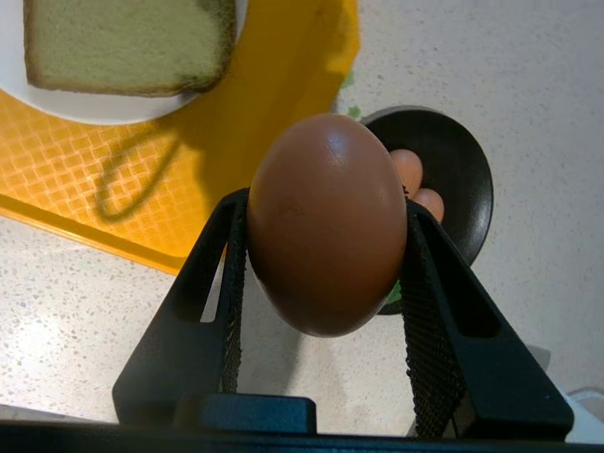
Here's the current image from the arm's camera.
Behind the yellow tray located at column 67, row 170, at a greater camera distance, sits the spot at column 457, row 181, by 11cm.
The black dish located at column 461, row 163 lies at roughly 40cm from the camera.
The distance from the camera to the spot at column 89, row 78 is 27cm.
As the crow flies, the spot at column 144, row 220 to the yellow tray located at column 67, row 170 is 7cm.
